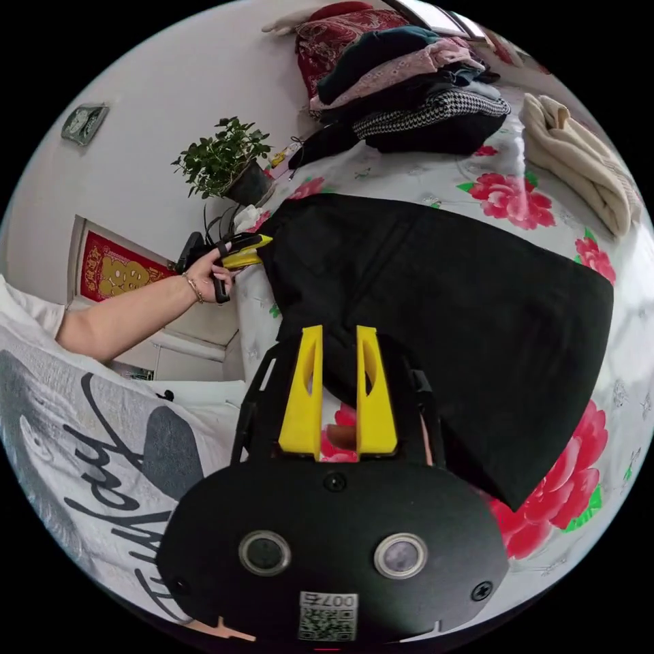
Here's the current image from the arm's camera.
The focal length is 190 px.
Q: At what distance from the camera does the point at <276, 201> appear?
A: 0.580 metres
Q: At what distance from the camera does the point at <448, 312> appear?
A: 0.178 metres
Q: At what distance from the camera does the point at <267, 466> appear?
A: 0.047 metres
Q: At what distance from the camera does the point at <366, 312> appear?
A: 0.232 metres
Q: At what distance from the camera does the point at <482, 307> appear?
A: 0.157 metres
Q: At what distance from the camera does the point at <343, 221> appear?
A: 0.290 metres
